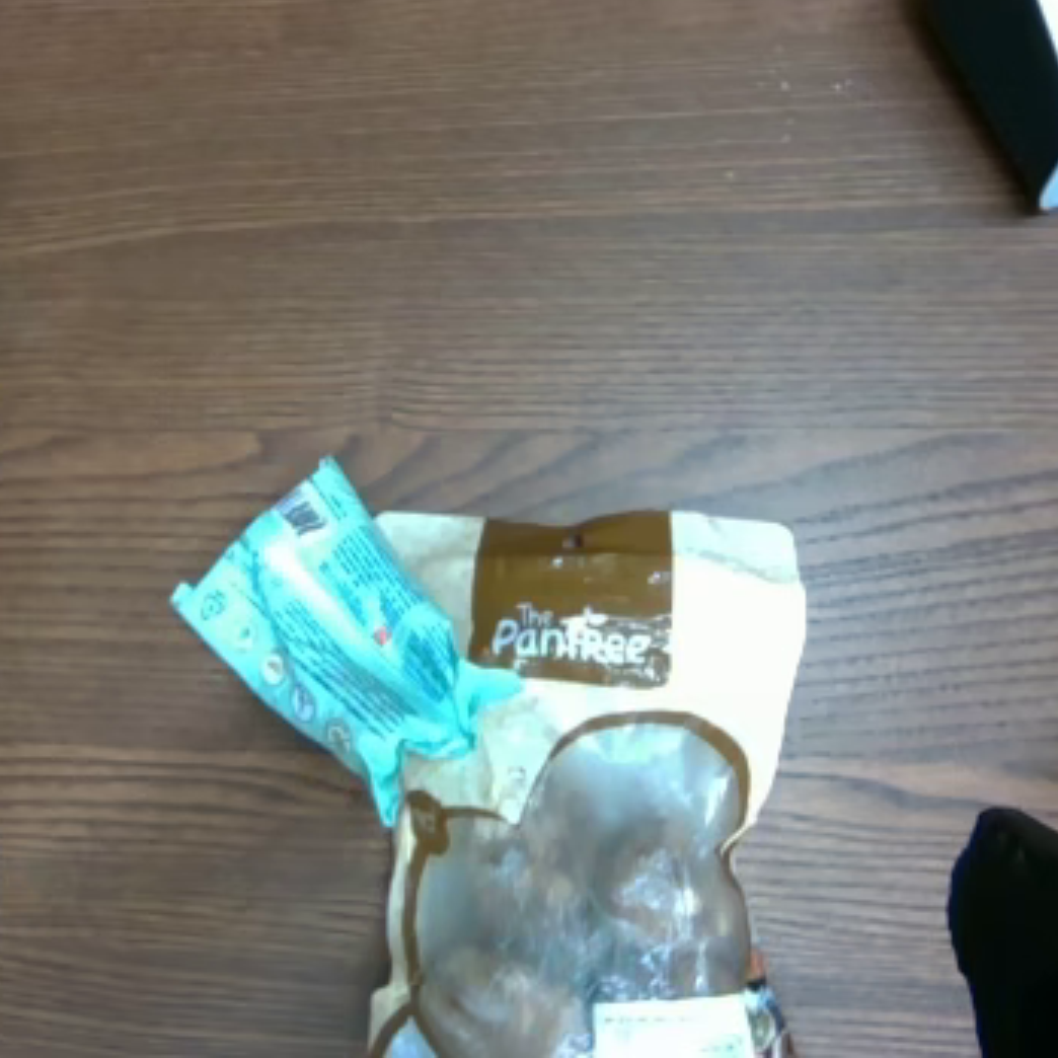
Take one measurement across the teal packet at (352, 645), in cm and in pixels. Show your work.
Real size ≈ 6.4 cm
Endpoints: (278, 711), (418, 588)
Apparent size = √((418 - 278)² + (711 - 588)²) = 186 px
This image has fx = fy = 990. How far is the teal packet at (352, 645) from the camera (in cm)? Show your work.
Distance = focal length × real size / apparent size = 990 × 6.4 / 186 = 34.1 cm
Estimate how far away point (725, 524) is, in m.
0.351
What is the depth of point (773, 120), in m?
0.395
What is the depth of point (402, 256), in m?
0.398
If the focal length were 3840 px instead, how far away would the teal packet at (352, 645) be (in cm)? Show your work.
Distance = focal length × real size / apparent size = 3840 × 6.4 / 186 = 132.1 cm
